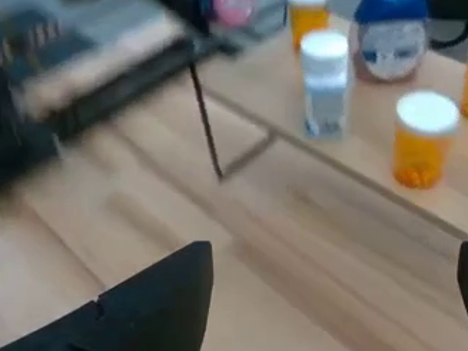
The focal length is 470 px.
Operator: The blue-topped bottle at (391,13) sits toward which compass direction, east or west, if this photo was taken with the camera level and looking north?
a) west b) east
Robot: b
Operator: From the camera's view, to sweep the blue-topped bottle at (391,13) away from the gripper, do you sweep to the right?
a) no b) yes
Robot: b
